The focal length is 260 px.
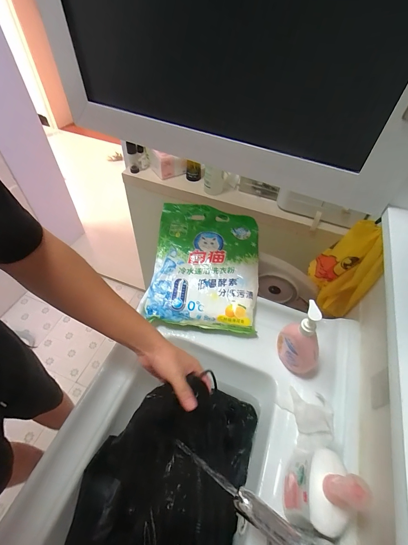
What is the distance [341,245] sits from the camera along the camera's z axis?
659 mm

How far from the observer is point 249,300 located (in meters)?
0.614

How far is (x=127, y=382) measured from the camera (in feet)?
1.781

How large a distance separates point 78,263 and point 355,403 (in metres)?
0.550

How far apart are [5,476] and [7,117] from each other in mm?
1443

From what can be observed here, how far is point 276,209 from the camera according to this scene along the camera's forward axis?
842mm

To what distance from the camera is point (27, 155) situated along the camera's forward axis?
137.4 centimetres

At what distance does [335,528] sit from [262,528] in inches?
3.67

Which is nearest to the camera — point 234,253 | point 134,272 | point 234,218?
point 234,253

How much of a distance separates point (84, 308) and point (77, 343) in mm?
1120

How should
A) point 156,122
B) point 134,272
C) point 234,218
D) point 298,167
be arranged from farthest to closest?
point 134,272 > point 234,218 > point 156,122 > point 298,167

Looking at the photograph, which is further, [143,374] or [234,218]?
[234,218]

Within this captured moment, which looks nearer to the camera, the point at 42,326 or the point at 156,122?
the point at 156,122

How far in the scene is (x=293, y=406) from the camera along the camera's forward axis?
52.9 cm

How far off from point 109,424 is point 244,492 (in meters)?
0.281

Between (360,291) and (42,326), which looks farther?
(42,326)

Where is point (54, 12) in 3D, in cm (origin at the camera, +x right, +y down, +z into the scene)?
(-21.1, -36.7, 37.3)

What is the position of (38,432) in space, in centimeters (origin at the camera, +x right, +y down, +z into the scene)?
(-72.1, 69.6, 114.9)

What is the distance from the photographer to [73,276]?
16.38 inches

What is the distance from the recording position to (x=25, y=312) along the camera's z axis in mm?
1483

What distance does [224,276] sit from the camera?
63.8 centimetres

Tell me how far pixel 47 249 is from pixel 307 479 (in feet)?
1.637

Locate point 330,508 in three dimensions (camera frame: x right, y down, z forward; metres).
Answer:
(0.164, 0.305, 0.342)
